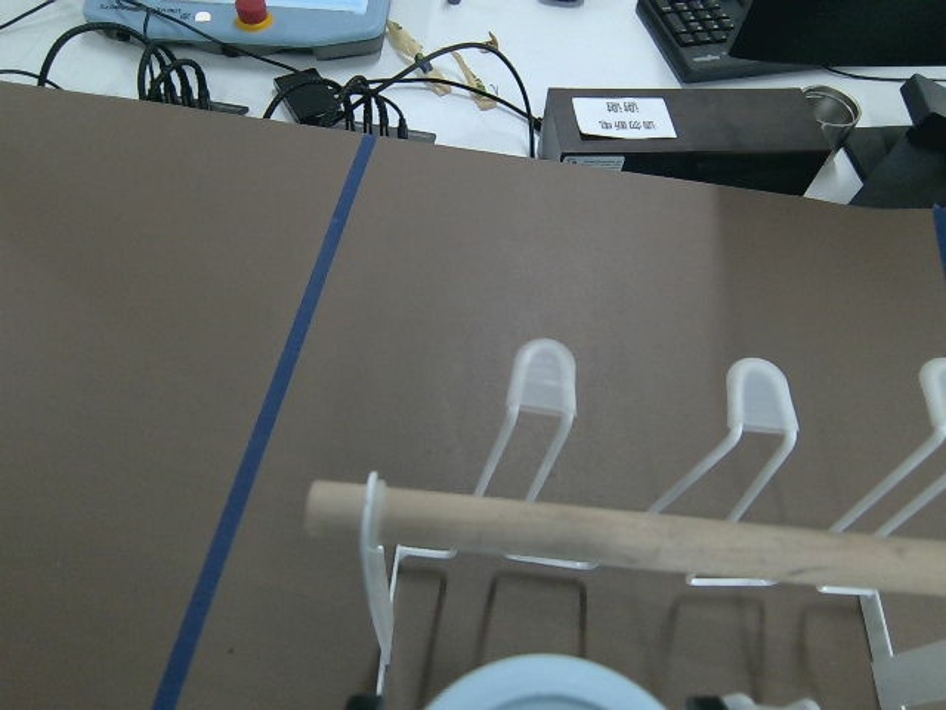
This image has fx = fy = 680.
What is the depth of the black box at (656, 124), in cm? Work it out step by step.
Real size ≈ 23.4 cm
Edges: (545, 110), (828, 146)
Size in the image = √((828 − 545)² + (146 − 110)²) = 285 px
Depth = focal length × real size / size in the image = 680 × 23.4 / 285 = 55.8 cm
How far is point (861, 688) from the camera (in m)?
0.311
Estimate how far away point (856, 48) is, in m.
0.501
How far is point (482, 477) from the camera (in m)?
0.352
